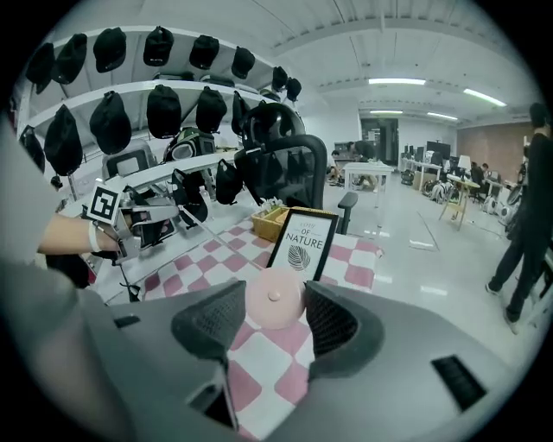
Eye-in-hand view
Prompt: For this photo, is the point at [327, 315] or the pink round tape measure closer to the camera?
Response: the point at [327, 315]

